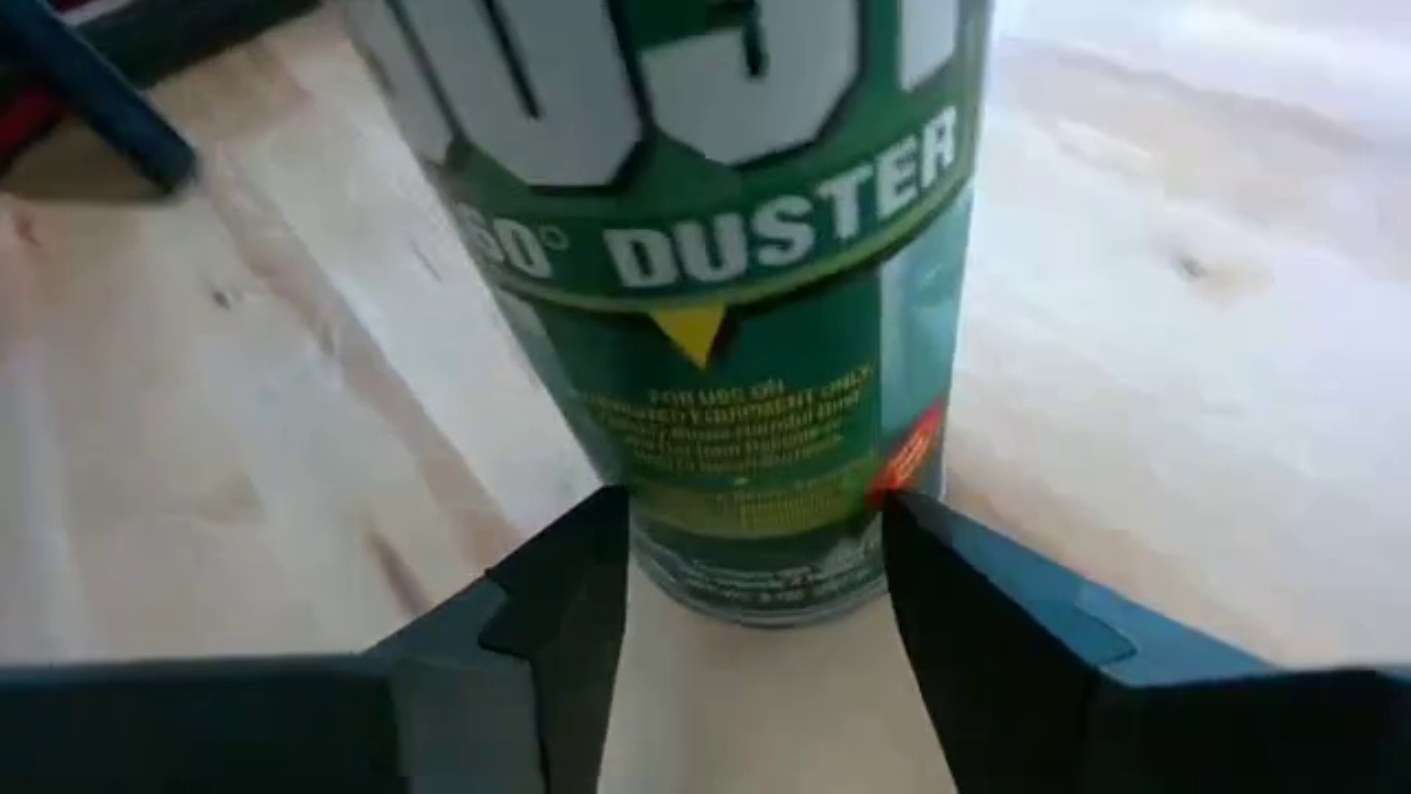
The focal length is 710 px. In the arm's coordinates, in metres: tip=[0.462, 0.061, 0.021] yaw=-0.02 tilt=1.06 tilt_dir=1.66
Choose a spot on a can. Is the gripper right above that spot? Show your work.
Can: at (739, 309)
Going straight down, the gripper lands at: (775, 520)
Gap right in the image ≈ 0.002 m
Gap up in the image ≈ -0.002 m
Image right, in the arm's axes = (cos(yaw), sin(yaw)) = (cos(-0.02), sin(-0.02)) = (1.000, -0.020)
Image up, in the arm's axes = (-sin(yaw), cos(yaw)) = (0.020, 1.000)
Move = gap right × image right + gap up × image up = 0.002 × (1.000, -0.020) + (-0.002) × (0.020, 1.000) = (0.002, -0.002) m
Goal = tip + move = (0.462, 0.061) + (0.002, -0.002) = (0.464, 0.059) m
Distance to move = √(0.002² + (-0.002)²) = 0.003 m
Lined up (within 0.02 m)? 0.003 < 0.02, so yes
